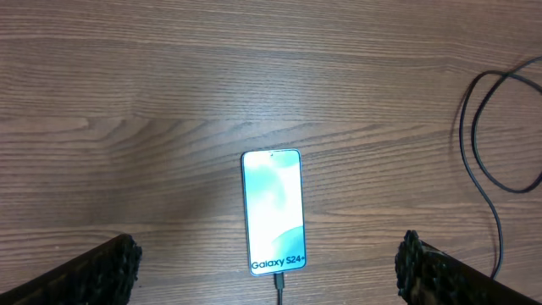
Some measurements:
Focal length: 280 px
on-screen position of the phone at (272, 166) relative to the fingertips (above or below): above
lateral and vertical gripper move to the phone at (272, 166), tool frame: right by 0.1 centimeters, down by 9.6 centimeters
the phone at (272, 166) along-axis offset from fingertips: 23.4 centimeters
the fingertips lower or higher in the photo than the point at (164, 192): lower
